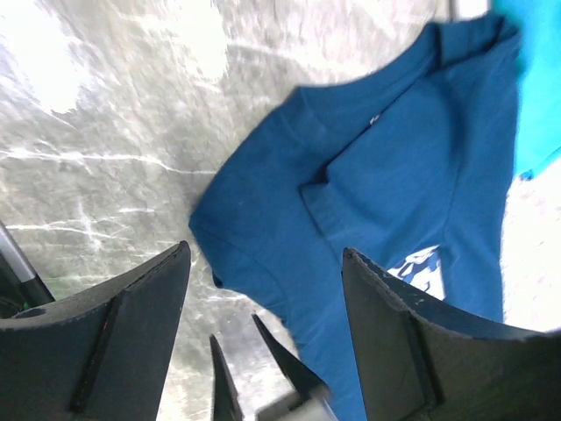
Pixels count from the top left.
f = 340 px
[request] Do the jaws appear to the right of the blue cloth at (538,17)? Write 1 for yes and 0 for no.
[reply] 0
[request] In comparison with the blue cloth at (538,17), is the navy cloth at (388,164) positioned left or right in the photo?
[reply] left
[request] Is 50 cm forward too far, in the sense that the gripper's fingertips would go past the blue cloth at (538,17)? Write 1 for yes and 0 for no.
[reply] 1
[request] Toward the navy cloth at (388,164), does the blue cloth at (538,17) need to move up or down in the image?
[reply] down
